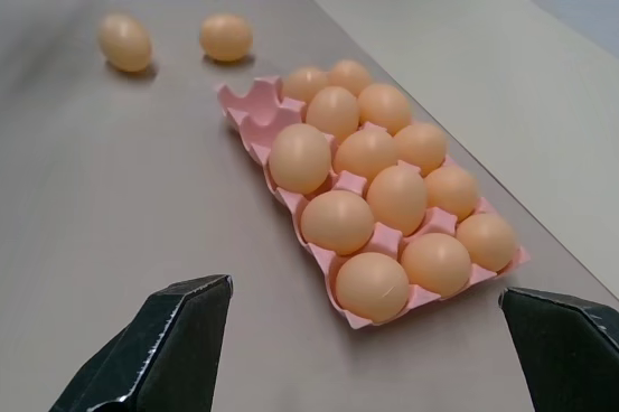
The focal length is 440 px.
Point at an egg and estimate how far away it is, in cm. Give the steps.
Location: (371, 282)
Endpoints: (341, 269), (406, 302)
Size in pixels = √((406 − 341)² + (302 − 269)²) = 73 px
True size ≈ 3.8 cm
Distance = focal length × true size ÷ size in pixels = 440 × 3.8 ÷ 73 = 22.9 cm
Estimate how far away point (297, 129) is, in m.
0.278
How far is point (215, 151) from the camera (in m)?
0.325
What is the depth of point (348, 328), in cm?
25.2
